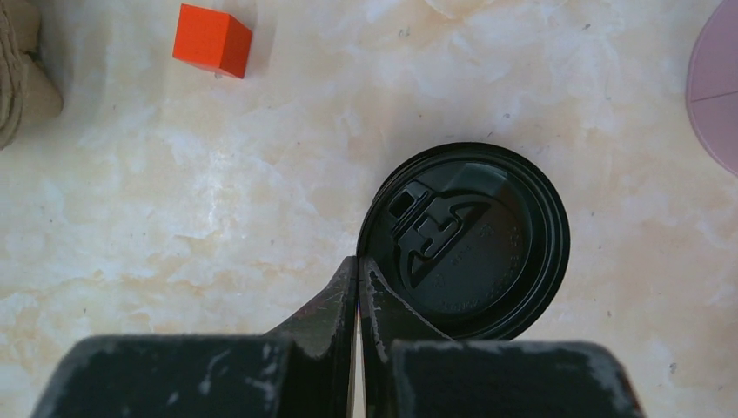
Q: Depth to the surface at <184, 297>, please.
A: 0.22 m
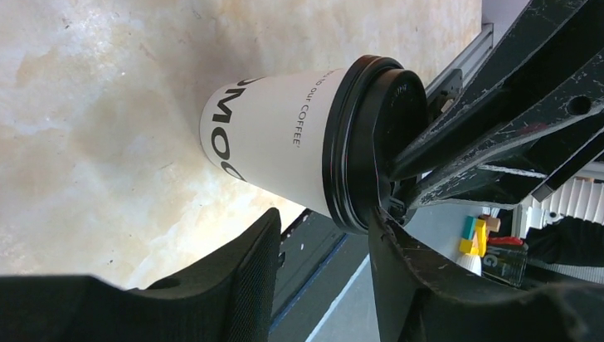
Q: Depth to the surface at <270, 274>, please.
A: 0.11 m
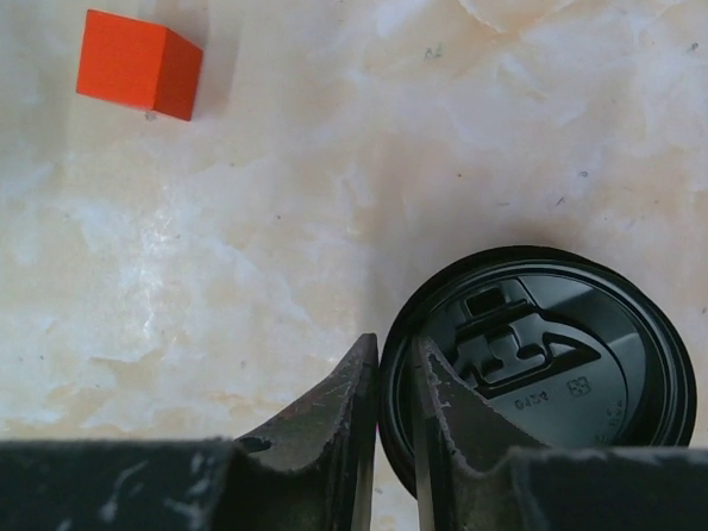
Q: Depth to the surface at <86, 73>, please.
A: 0.16 m
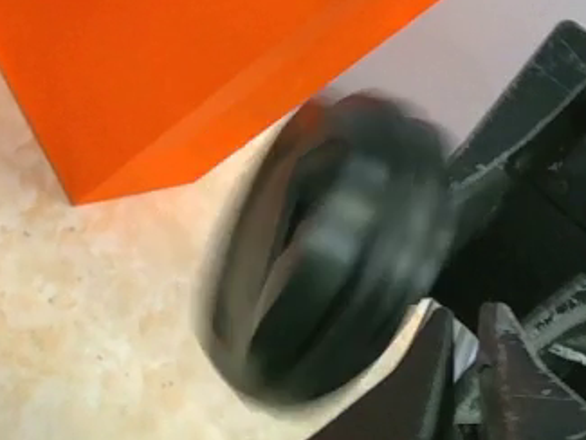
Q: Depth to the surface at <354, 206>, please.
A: 0.18 m
